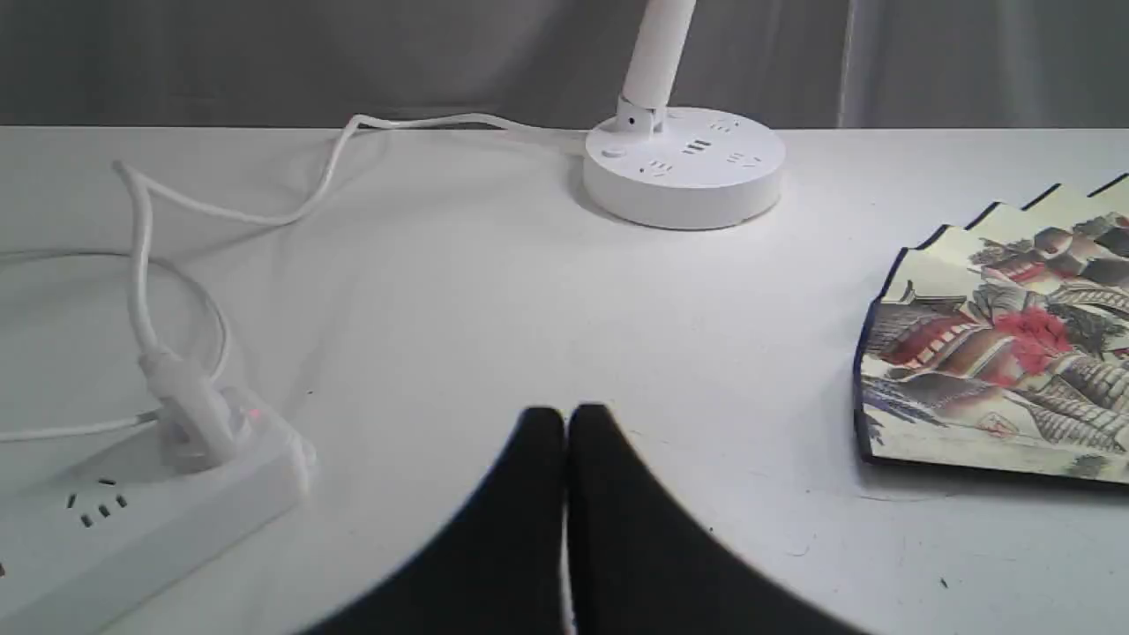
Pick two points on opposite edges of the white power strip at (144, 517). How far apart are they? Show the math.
True size ≈ 6.0 cm
Edge pixels: (109, 448), (176, 580)
Size in the image = √((176 − 109)² + (580 − 448)²) = 148 px
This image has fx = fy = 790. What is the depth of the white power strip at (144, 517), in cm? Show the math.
Distance = focal length × true size ÷ size in the image = 790 × 6.0 ÷ 148 = 32.0 cm
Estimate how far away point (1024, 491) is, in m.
0.346
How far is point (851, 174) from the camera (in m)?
0.607
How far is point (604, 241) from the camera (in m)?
0.532
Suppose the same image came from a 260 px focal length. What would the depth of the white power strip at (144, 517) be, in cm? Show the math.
Distance = focal length × true size ÷ size in the image = 260 × 6.0 ÷ 148 = 10.5 cm
